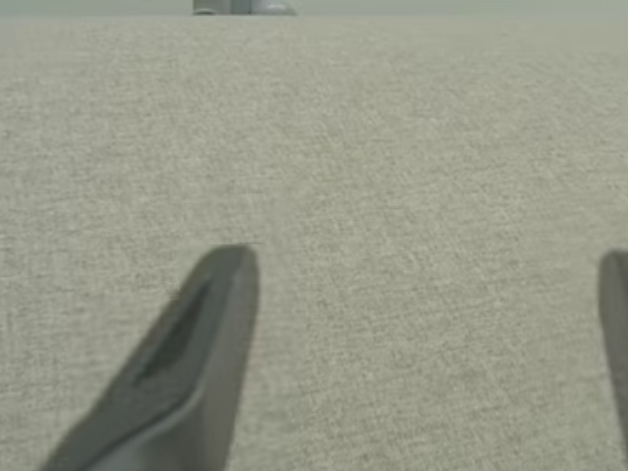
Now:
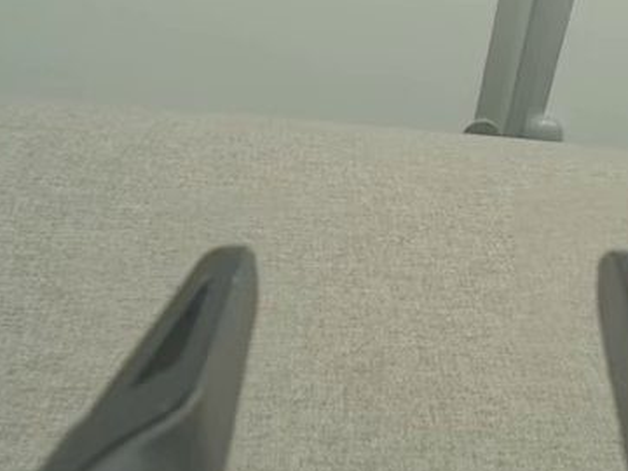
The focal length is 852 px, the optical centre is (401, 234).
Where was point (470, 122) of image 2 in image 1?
[193, 11]
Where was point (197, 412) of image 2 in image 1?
on the gripper
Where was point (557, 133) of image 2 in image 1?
[289, 11]
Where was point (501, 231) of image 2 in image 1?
[135, 107]
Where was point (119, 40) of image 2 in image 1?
out of view
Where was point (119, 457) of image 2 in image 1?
on the gripper
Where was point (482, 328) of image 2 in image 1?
[87, 215]
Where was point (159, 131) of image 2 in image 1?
out of view
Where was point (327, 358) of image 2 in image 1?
out of view
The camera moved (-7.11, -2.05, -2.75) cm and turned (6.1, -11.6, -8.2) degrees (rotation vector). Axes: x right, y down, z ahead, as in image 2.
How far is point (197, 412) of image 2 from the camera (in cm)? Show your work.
Same point in image 1: it moves with the camera, so can't triangulate
Estimated depth ≈ 7.9 cm
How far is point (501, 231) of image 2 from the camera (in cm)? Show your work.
Same point in image 1: (135, 107)
Lens distortion: small
Without the rotation = (135, 107) rotated by (-6.1, 11.6, 8.2) degrees = (330, 179)
Disparity in x = 330 - 501 = -171 px
Pixels from centre = 330 - 401 = -71 px
Depth = (focal length * move right - pixels from centre * move ahead) / disparity = (852 * (-7.11) - (-71) * (-2.75)) / (-171) = (-6057.72 - 195.25) / (-171) = -6252.97 / (-171) = 36.6 cm
